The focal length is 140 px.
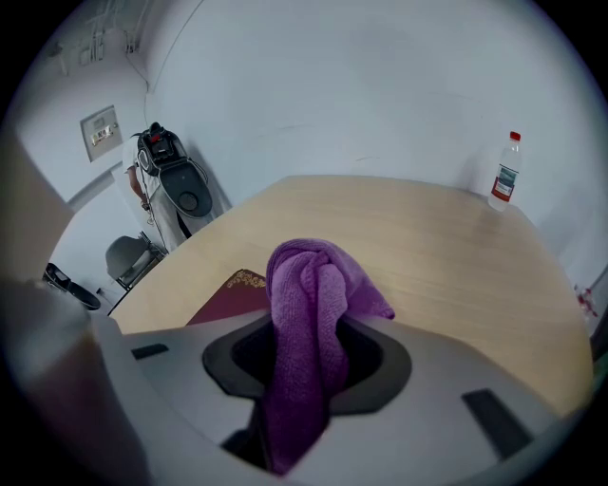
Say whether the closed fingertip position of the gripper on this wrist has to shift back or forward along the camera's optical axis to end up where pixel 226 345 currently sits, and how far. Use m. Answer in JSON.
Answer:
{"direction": "back", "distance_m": 0.057}

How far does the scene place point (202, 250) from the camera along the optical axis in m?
0.298

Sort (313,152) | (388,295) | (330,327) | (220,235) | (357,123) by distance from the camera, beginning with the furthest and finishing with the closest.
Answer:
(313,152)
(357,123)
(220,235)
(388,295)
(330,327)

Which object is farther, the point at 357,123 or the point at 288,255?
the point at 357,123

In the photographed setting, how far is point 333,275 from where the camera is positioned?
99 millimetres

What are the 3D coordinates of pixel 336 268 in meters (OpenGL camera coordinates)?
(0.022, -0.022, -0.104)

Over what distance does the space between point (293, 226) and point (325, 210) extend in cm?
9.3

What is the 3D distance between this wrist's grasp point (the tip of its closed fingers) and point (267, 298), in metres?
0.042

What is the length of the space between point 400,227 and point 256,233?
0.994ft

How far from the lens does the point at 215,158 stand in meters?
0.859

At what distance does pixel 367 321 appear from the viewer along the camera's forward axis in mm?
74

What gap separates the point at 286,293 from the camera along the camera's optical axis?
0.089 metres

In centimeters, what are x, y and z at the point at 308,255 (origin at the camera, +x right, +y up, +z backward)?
(0.1, -1.3, -10.9)

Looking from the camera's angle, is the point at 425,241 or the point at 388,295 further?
the point at 425,241

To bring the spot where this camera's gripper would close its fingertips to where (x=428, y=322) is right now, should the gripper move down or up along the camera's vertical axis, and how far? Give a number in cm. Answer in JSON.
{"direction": "down", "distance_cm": 4.2}

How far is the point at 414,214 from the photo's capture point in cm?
27.3

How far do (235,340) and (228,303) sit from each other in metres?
0.095

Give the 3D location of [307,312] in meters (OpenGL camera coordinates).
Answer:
(0.000, -0.047, -0.084)

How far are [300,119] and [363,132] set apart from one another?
10.36 inches

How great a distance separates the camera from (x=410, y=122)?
320mm

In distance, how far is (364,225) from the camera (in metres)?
0.272

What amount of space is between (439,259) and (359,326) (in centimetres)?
20.8

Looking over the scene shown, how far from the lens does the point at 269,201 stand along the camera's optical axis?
44.4cm

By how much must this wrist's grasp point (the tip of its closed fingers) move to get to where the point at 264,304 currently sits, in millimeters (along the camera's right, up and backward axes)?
(-34, -11, -22)

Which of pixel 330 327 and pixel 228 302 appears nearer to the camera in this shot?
pixel 330 327

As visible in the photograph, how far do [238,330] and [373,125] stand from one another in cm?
60.6

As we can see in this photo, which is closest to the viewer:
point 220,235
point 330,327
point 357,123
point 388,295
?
point 330,327
